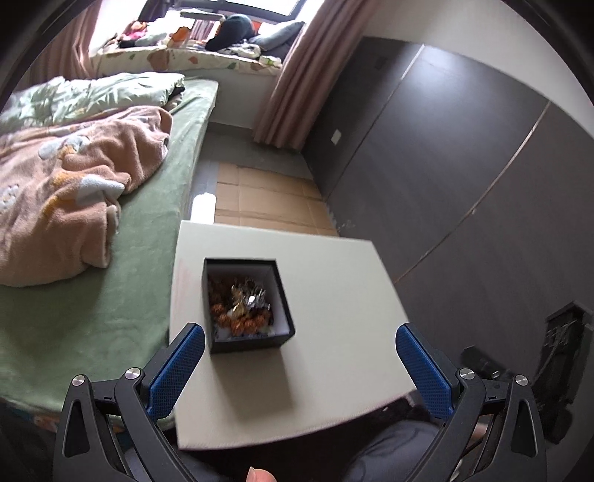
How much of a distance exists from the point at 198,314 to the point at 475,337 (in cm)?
76.1

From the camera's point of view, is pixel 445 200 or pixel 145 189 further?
pixel 445 200

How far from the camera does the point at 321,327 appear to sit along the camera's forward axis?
35.4cm

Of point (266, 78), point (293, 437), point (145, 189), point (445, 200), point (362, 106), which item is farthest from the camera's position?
point (266, 78)

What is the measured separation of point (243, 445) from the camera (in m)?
0.197

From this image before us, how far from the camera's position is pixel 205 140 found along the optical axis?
1.394 m

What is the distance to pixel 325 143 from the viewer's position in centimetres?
146.0

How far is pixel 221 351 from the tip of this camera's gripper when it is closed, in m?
0.178

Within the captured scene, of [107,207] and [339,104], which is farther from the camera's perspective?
[339,104]

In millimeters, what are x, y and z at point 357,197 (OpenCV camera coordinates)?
(308, -319, 1144)

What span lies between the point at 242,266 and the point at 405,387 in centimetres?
34.6

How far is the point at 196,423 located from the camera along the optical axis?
19.4cm

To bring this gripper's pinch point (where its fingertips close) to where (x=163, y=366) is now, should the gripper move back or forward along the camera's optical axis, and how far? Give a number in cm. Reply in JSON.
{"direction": "back", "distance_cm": 5.9}

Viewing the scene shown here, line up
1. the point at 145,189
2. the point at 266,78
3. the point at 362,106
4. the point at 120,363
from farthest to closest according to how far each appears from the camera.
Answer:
1. the point at 266,78
2. the point at 362,106
3. the point at 145,189
4. the point at 120,363

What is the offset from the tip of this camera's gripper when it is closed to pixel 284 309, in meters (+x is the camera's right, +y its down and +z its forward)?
(-0.018, 0.034, 0.164)

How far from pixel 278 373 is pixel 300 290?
150 mm

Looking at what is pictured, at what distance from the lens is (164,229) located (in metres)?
0.346

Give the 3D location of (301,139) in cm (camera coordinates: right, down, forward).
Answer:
(2.4, -94.0, 163.9)

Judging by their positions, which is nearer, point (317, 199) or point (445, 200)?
point (445, 200)

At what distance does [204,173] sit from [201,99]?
452mm

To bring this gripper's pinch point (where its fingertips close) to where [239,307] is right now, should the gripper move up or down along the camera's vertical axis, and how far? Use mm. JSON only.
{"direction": "down", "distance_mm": 30}

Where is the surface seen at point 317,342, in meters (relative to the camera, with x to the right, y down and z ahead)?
(0.029, 0.130, 0.334)

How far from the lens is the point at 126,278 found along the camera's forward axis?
262 millimetres

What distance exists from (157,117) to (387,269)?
1011 mm

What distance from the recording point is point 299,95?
128.4 centimetres

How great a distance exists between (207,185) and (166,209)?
2.761 feet

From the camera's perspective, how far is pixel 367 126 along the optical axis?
3.507 ft
